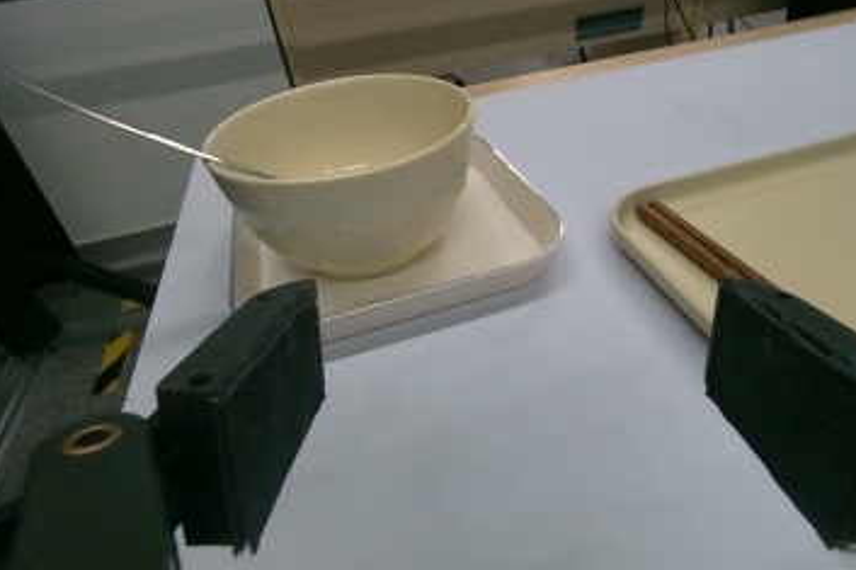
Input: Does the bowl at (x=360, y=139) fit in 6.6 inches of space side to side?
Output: yep
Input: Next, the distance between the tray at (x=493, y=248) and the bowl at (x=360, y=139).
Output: 3.9 inches
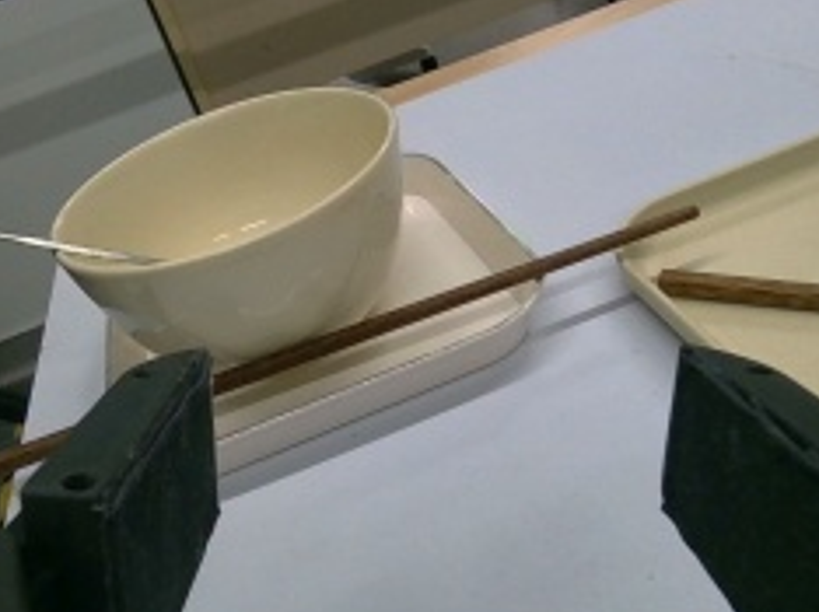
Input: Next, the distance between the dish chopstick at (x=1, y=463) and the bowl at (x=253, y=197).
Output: 5.4 inches
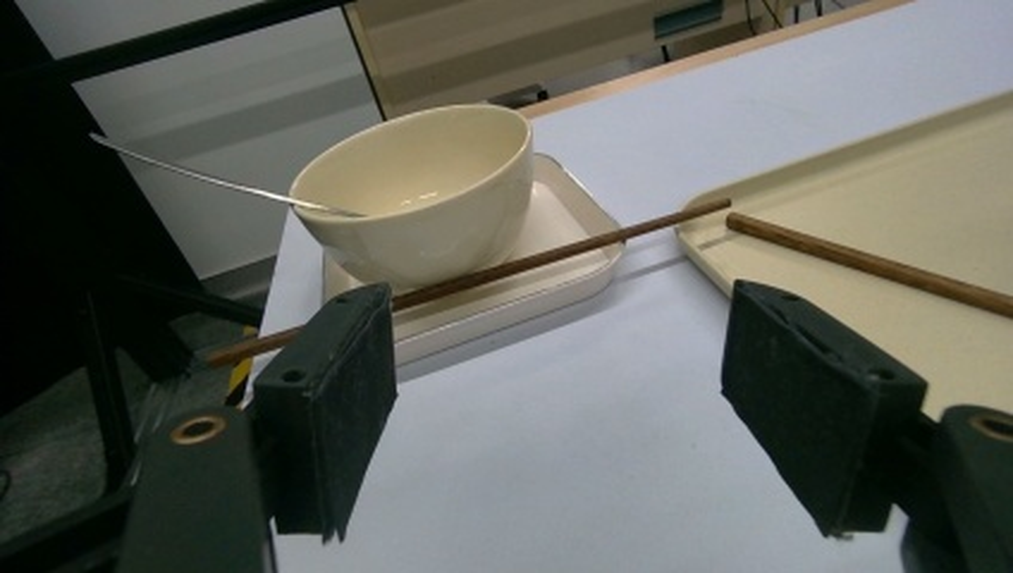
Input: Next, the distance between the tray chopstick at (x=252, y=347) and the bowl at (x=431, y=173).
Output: 5.4 inches
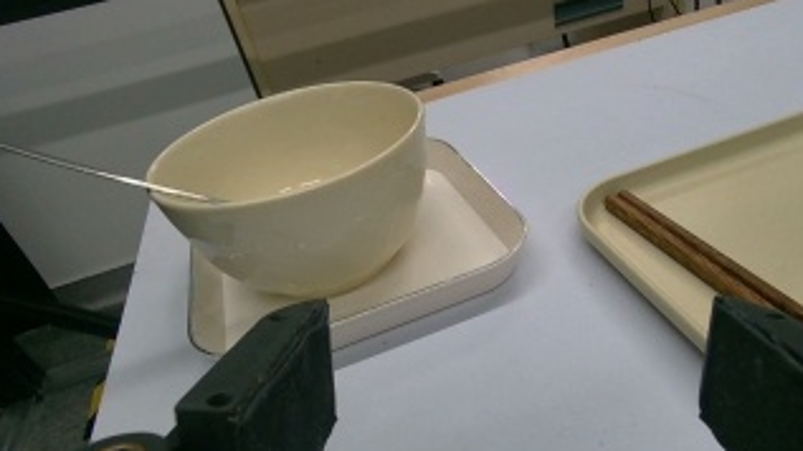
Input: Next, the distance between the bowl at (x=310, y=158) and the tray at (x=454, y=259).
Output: 3.9 inches
